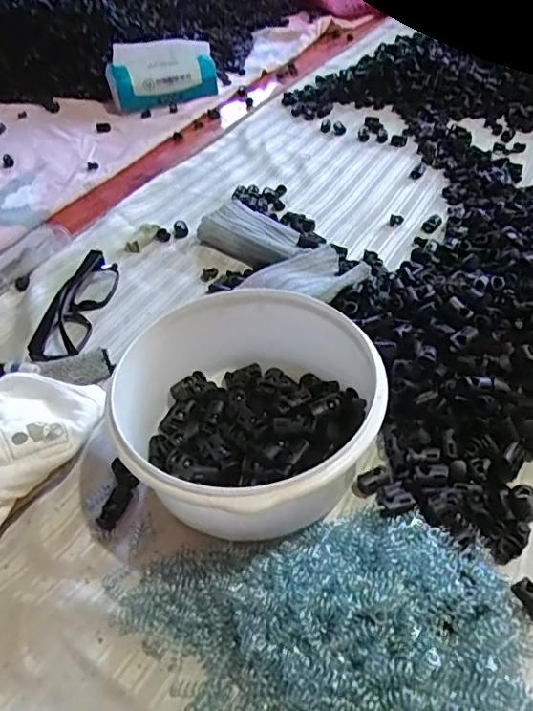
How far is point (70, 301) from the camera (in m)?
0.47
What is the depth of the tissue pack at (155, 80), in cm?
86.5
